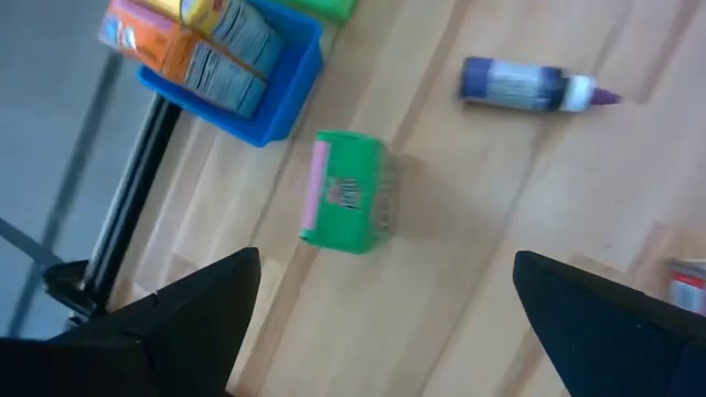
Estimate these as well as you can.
[INFO] line length the green cereal box at column 348, row 206 to pixel column 39, row 138: 1910 mm
[INFO] depth separation pixel column 642, row 350 to the green cereal box at column 348, row 206: 152 mm
[INFO] depth of pixel column 39, row 138: 1526 mm
[INFO] pixel column 49, row 188 distance from viewpoint: 1513 mm
[INFO] pixel column 98, row 143 to pixel column 581, row 227 depth separation: 1151 mm
[INFO] pixel column 418, row 164 z distance from camera: 326 mm
